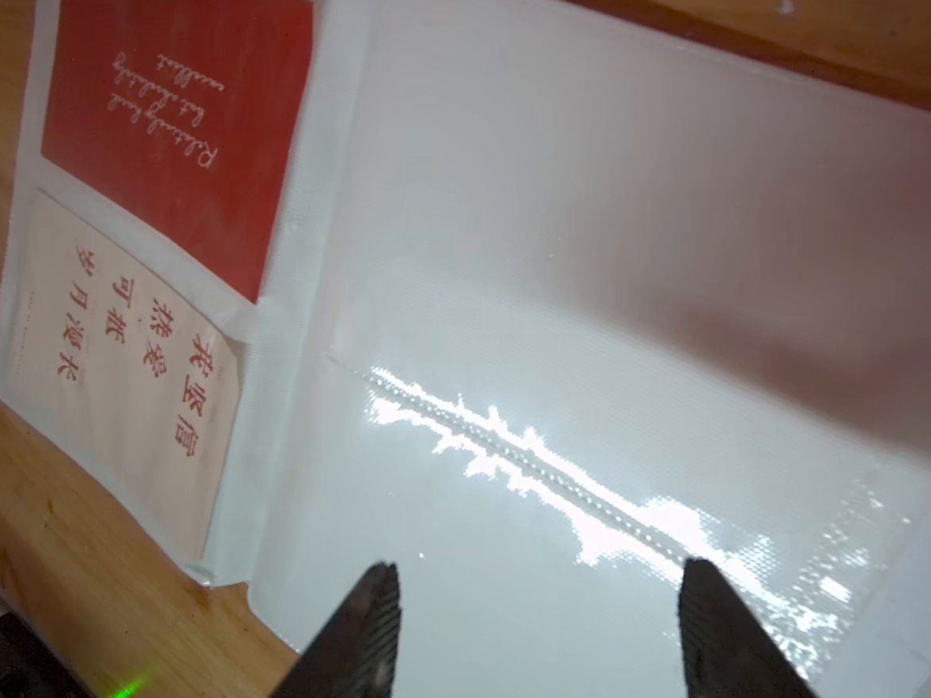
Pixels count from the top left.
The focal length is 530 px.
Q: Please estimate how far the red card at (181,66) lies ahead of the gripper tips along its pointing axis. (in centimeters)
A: 13.9 cm
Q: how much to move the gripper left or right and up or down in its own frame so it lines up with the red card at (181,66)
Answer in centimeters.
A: left: 13.1 cm / up: 7.0 cm
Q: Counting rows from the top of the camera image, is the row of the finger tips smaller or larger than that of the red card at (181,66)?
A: larger
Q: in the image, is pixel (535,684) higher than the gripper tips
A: no
